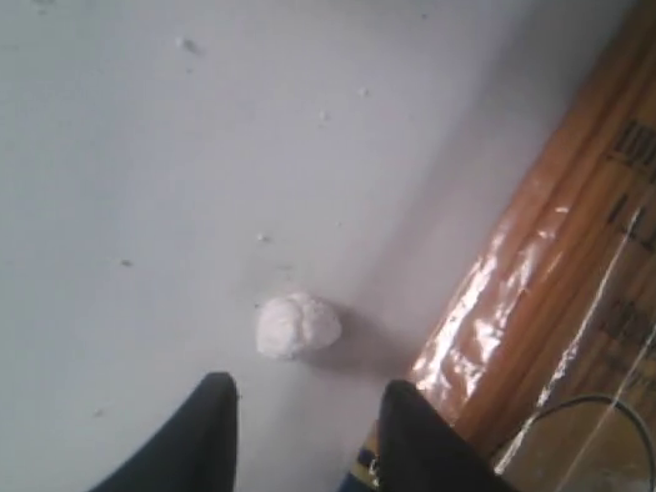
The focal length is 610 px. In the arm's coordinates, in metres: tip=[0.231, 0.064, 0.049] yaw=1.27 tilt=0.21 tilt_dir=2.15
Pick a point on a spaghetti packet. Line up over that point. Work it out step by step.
Spaghetti packet: pixel (589, 289)
Spot straight below the gripper: (294, 370)
Gap right in the image ≈ 0.063 m
Gap up in the image ≈ 0.028 m
Image right, in the arm's axes = (cos(yaw), sin(yaw)) = (cos(1.27), sin(1.27)) = (0.296, 0.955)
Image up, in the arm's axes = (-sin(yaw), cos(yaw)) = (-0.955, 0.296)
Move = gap right × image right + gap up × image up = 0.063 × (0.296, 0.955) + 0.028 × (-0.955, 0.296) = (-0.008, 0.068) m
Target = tip + move = (0.231, 0.064) + (-0.008, 0.068) = (0.223, 0.132) m
Length of the move = √((-0.008)² + 0.068²) = 0.068 m
Already lined up (within 0.02 m)? 0.068 ≥ 0.02, so no
